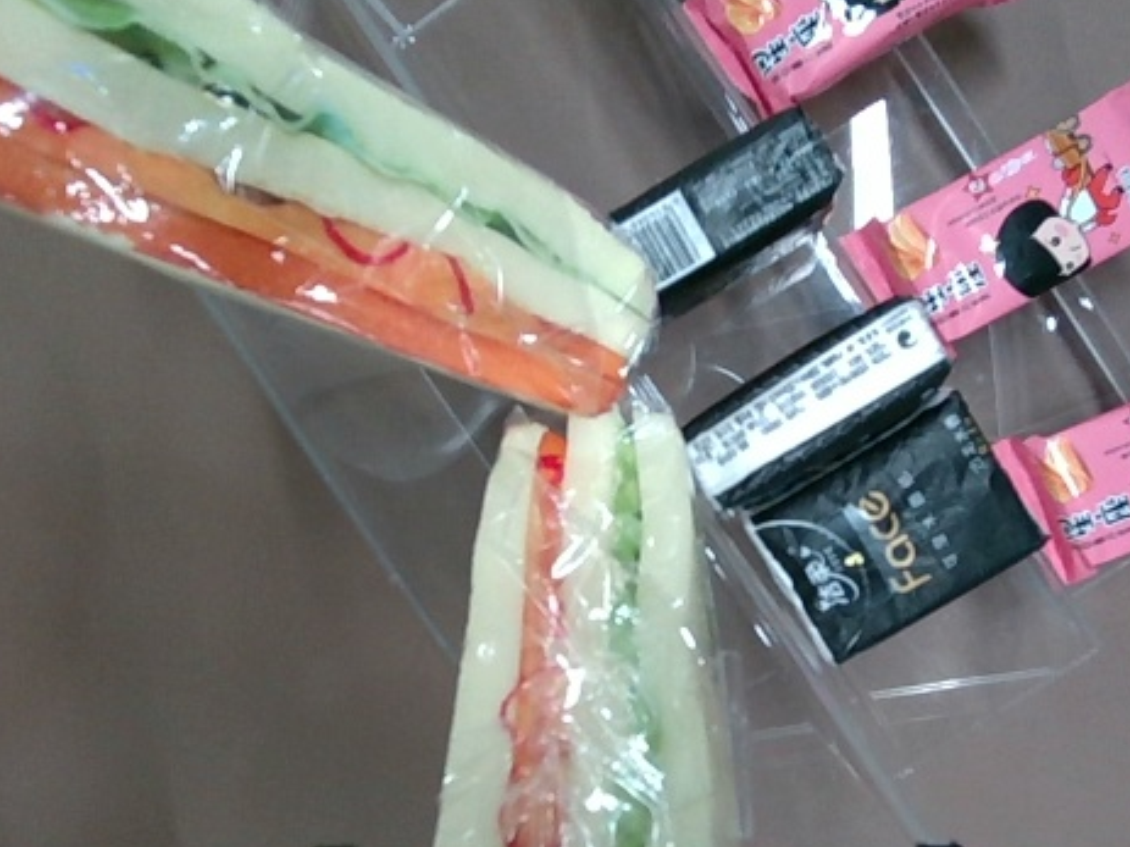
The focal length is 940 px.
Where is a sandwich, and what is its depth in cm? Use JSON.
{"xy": [579, 777], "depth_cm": 16.9}
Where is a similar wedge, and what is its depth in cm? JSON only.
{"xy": [284, 176], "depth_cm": 17.0}
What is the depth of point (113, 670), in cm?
40.3
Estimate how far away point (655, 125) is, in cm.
38.1
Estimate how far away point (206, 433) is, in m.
0.395
